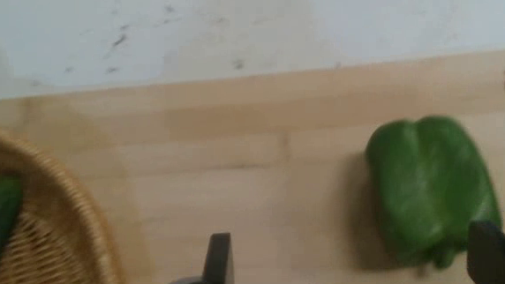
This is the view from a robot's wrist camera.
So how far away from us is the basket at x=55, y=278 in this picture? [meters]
Maybe 0.360 m.
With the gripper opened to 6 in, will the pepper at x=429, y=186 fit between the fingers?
Yes
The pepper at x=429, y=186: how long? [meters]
0.088 m.
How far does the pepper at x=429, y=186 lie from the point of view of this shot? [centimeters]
I'd estimate 29.6 cm.
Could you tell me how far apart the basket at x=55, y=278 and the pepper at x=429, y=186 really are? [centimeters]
It's about 24.7 cm.
